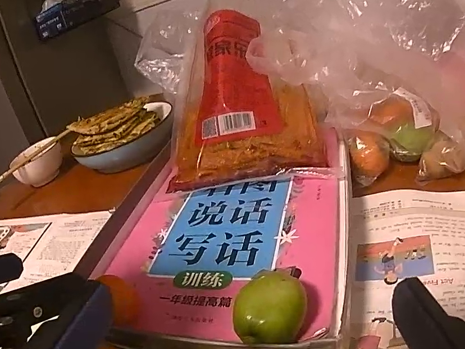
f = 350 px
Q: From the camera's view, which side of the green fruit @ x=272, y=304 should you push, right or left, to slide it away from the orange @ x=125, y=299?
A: left
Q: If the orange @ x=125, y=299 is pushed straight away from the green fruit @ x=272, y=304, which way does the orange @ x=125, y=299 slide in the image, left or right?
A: left
